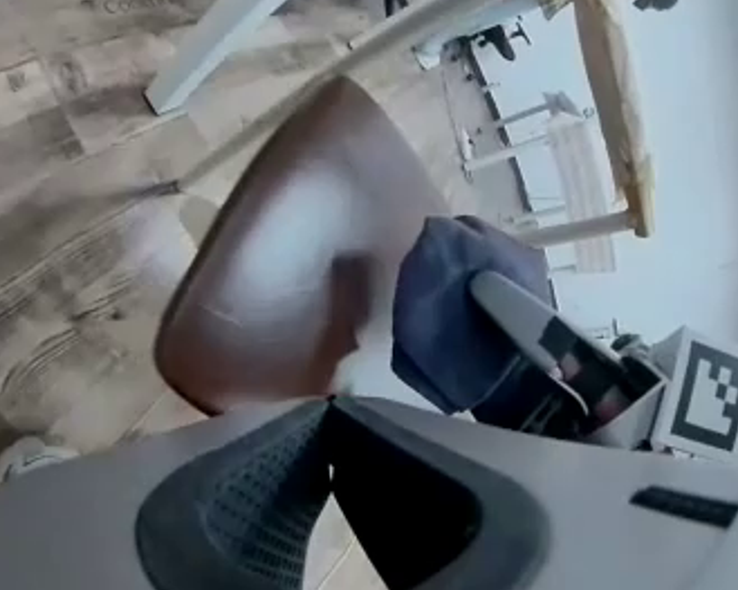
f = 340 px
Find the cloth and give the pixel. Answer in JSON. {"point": [449, 312]}
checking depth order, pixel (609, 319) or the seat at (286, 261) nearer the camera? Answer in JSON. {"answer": "seat at (286, 261)"}
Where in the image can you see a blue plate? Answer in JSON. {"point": null}
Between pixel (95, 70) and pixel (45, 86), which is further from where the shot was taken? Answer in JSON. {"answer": "pixel (95, 70)"}
